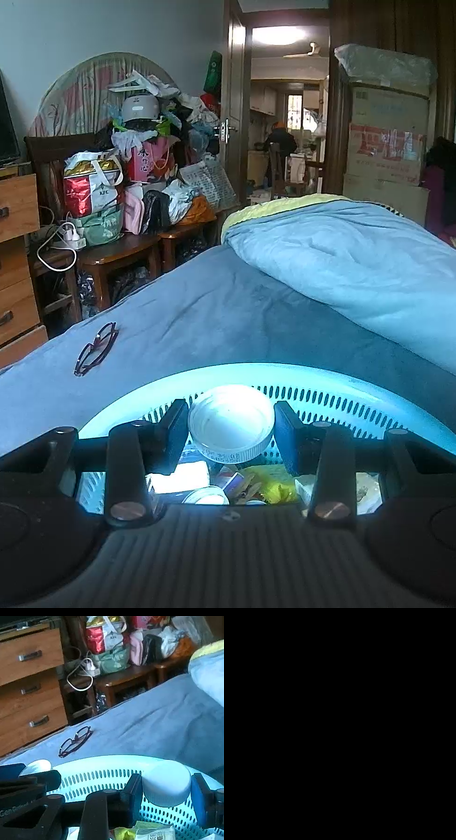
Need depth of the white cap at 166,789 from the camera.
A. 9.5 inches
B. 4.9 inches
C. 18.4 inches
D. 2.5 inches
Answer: B.
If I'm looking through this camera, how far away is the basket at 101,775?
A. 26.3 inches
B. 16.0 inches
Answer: B.
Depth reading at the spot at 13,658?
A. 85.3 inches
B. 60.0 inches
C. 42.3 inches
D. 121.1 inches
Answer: C.
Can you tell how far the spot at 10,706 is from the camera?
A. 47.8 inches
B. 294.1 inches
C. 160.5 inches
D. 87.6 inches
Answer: A.
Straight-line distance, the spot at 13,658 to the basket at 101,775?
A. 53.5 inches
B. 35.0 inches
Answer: B.
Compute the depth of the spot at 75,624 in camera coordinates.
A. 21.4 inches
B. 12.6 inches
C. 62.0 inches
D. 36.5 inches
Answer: C.
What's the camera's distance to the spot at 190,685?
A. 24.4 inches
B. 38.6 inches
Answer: B.
